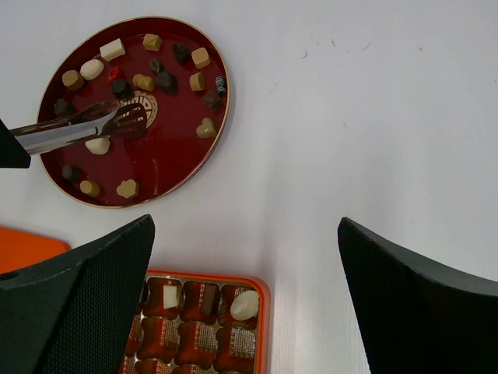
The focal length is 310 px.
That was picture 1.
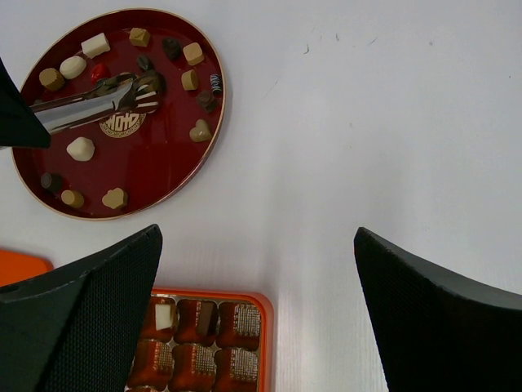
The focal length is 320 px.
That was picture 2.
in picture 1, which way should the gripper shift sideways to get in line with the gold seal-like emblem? Left
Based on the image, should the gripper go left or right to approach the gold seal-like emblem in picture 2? Left
